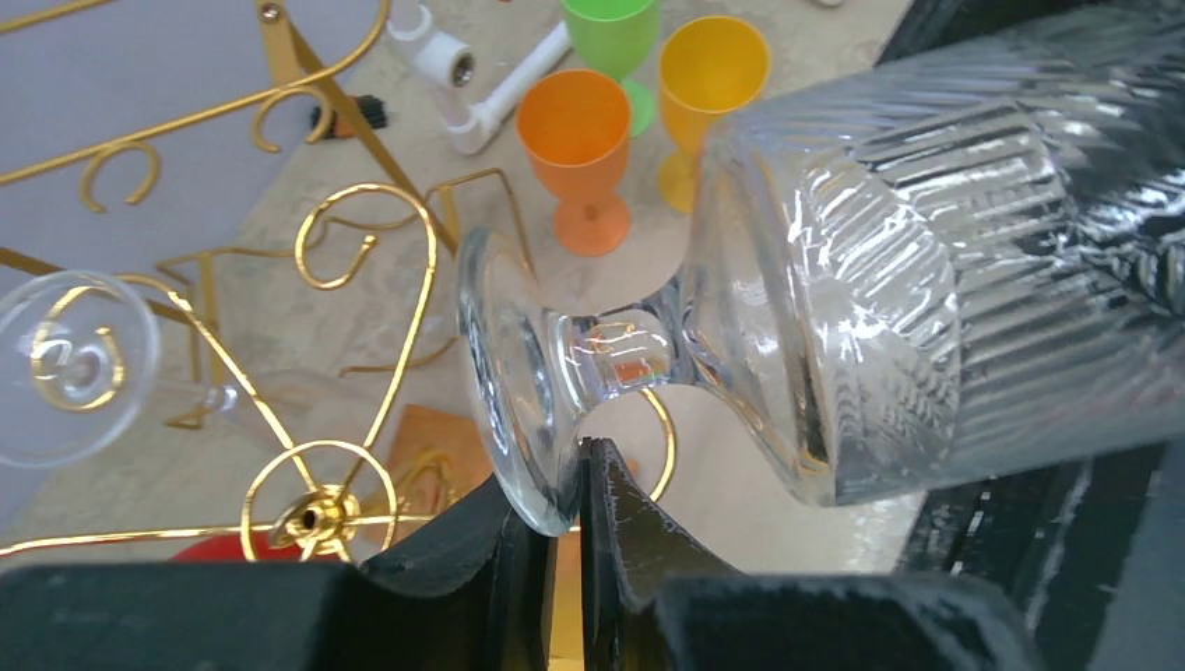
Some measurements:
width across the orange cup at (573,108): 2.8 in
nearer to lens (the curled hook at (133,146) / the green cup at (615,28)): the curled hook
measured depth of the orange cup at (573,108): 18.3 in
